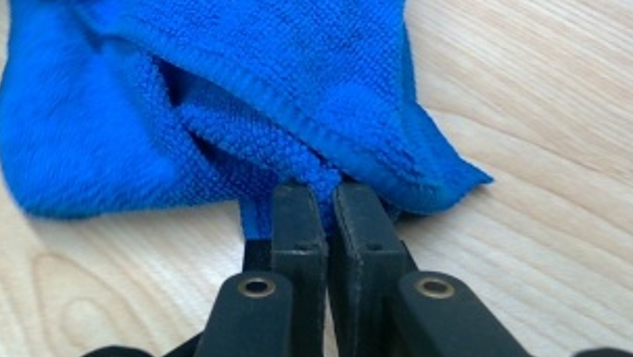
The cloth at (237, 69) lies at roughly 9.6 centimetres from the camera.
The photo places the point at (335, 305) at a depth of 8.5 centimetres.
The camera's distance to the point at (209, 65) comes out to 9.6 centimetres.
The camera depth at the point at (475, 218) is 13.4 centimetres.
From the viewpoint of this photo, the point at (118, 51) is 11.3 centimetres away.
The point at (301, 120) lies at roughly 9.7 centimetres from the camera.
The depth of the point at (101, 282) is 12.6 centimetres.
The distance between the lens and the point at (141, 234) is 13.3 centimetres.
